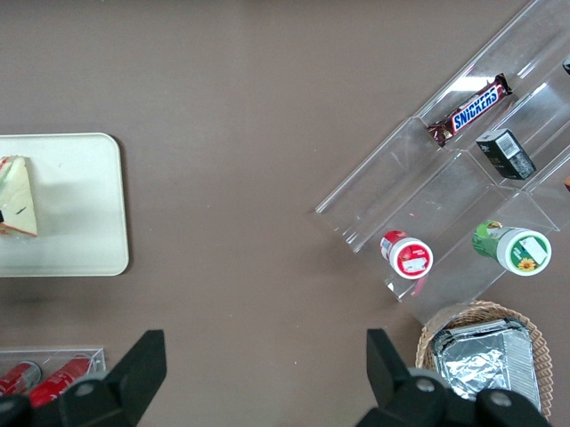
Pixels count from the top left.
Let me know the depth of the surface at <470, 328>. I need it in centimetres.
about 57.0 centimetres

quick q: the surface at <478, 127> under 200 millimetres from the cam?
nope

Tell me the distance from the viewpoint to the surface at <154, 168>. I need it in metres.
about 0.621 metres

